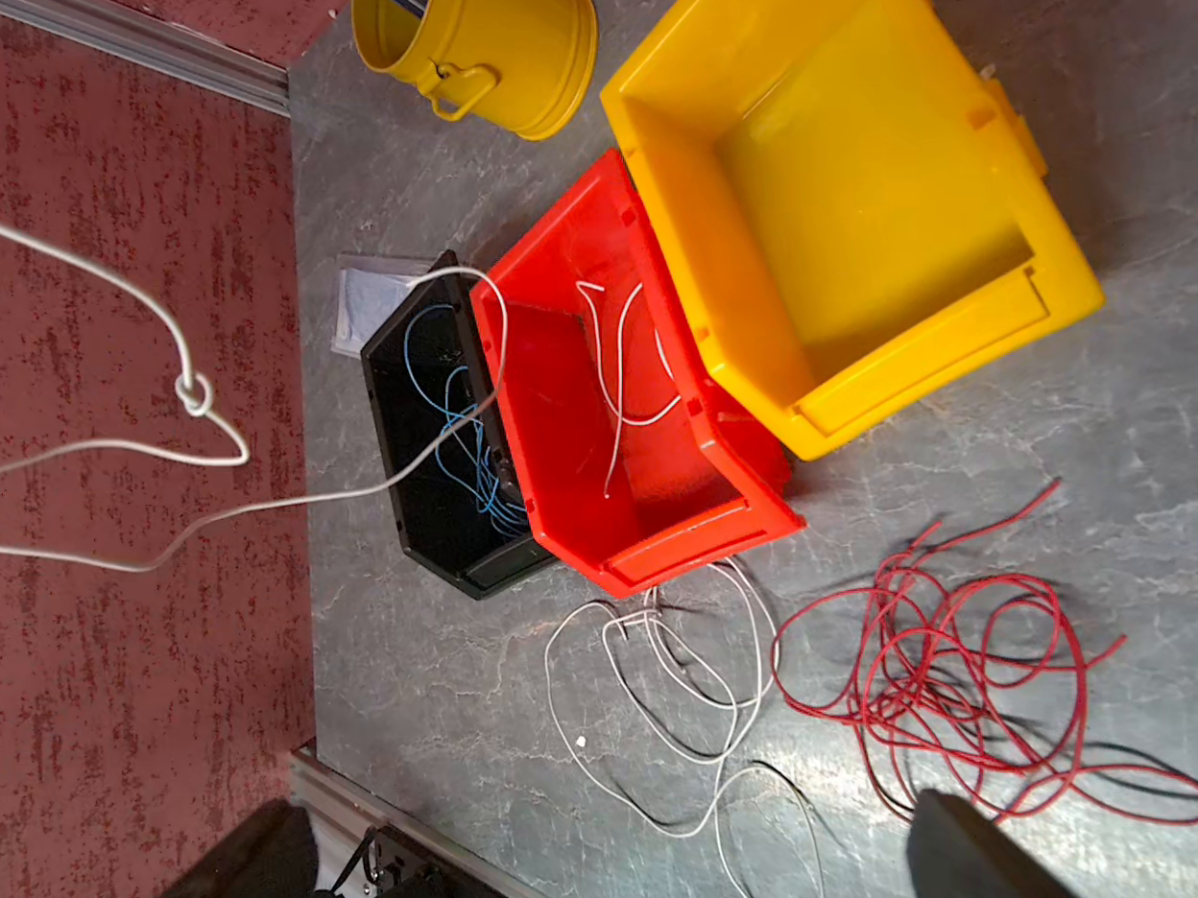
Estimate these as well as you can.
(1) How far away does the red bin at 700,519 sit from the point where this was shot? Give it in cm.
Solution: 31.3 centimetres from the camera.
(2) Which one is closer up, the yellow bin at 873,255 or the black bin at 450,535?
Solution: The yellow bin is closer to the camera.
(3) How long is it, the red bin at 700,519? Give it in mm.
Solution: around 182 millimetres
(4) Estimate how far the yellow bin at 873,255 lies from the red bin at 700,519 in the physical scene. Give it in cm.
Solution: Looks like 13.7 centimetres.
